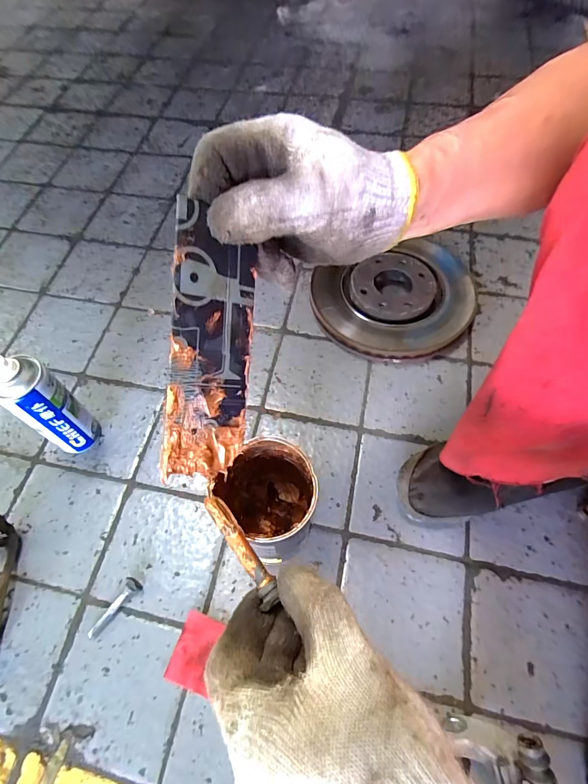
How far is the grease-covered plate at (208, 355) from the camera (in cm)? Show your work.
Edges: (204, 202), (190, 475)
Real size ≈ 17.1 cm
Apparent size = √((204 − 190)² + (475 − 202)²) = 273 px
Focal length ≈ 380 px
Distance = focal length × real size ÷ apparent size = 380 × 17.1 ÷ 273 = 23.8 cm
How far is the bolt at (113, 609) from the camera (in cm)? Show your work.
Edges: (134, 577), (90, 638)
Real size ≈ 9.3 cm
Apparent size = √((134 − 90)² + (638 − 577)²) = 75 px
Distance = focal length × real size ÷ apparent size = 380 × 9.3 ÷ 75 = 47.1 cm
